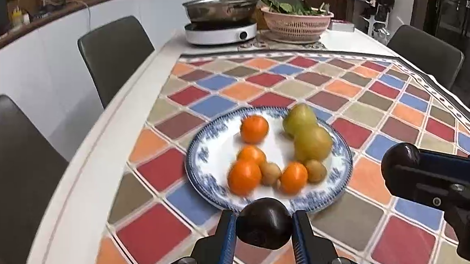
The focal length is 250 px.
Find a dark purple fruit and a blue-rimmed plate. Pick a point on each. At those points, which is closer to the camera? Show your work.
Dark purple fruit: pixel (265, 222), depth ≈ 11.2 cm
Blue-rimmed plate: pixel (202, 151), depth ≈ 32.7 cm
Depths: 11.2 < 32.7
Answer: dark purple fruit
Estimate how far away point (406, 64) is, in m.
0.695
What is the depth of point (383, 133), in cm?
38.2
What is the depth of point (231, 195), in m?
0.272
